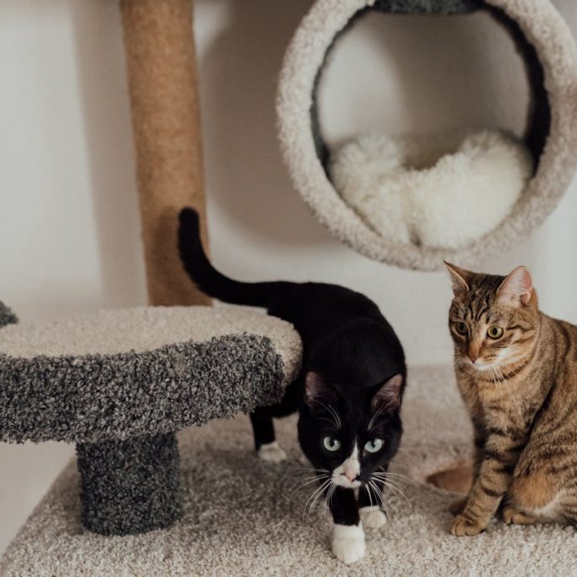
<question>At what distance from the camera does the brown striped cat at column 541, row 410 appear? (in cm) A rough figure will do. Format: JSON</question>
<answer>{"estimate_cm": 142}</answer>
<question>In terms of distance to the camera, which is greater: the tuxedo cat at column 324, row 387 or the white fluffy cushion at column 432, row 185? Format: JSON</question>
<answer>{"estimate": "white fluffy cushion"}</answer>
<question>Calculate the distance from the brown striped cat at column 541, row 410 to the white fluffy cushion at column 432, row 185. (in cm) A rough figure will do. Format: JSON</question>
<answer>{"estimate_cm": 35}</answer>
